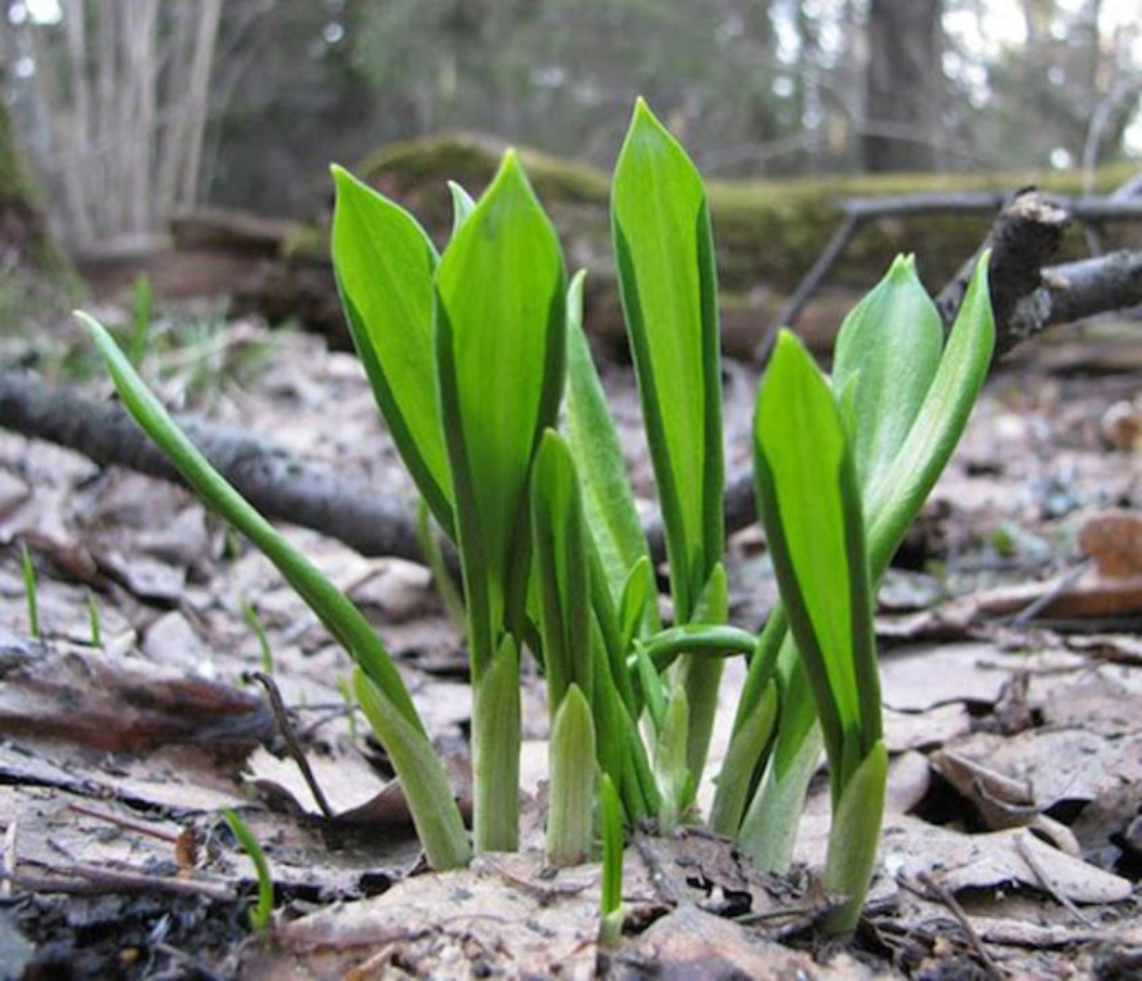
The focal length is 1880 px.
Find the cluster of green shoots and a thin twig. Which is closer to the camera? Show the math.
Cluster of green shoots: at (584, 527), depth ~ 34.5 cm
Thin twig: at (292, 742), depth ~ 38.5 cm
Compare the depths: 34.5 < 38.5
Closer to the camera: cluster of green shoots
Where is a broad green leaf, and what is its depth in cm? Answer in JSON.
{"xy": [325, 606], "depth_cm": 34.8}
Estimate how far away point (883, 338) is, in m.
0.397
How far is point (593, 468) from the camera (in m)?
0.421
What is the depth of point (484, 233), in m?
0.314
